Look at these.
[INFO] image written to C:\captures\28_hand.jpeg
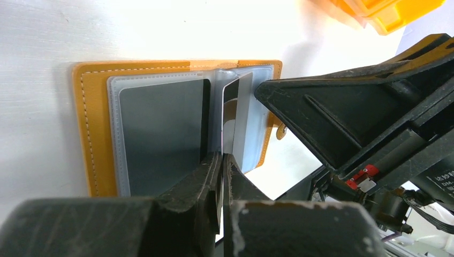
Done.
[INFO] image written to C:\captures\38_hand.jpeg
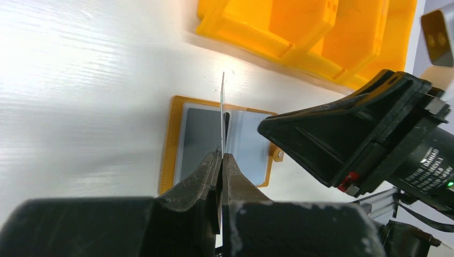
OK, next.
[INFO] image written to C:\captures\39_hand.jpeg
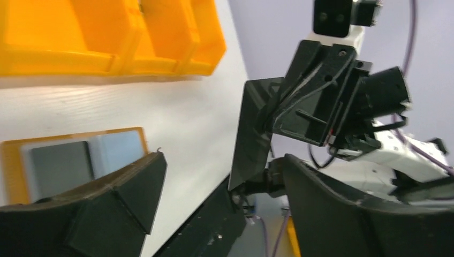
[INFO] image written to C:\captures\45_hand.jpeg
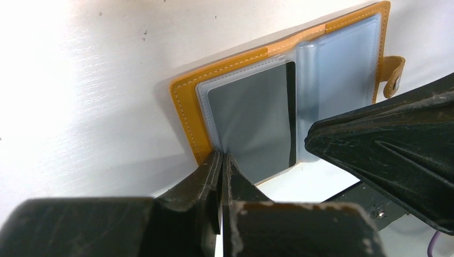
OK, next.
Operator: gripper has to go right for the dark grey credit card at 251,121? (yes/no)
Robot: Yes
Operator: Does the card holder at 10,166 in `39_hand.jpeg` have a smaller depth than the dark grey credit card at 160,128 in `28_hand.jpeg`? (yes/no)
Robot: No
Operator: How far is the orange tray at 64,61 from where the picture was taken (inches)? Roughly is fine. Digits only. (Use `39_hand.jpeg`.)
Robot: 8
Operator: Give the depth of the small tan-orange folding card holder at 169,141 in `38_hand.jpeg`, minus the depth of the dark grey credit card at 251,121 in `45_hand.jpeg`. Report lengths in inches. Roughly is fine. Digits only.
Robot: 3
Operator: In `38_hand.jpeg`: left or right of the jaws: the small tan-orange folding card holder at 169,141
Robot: left
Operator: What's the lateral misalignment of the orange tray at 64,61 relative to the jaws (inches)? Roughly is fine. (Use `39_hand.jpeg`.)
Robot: 6 to the left
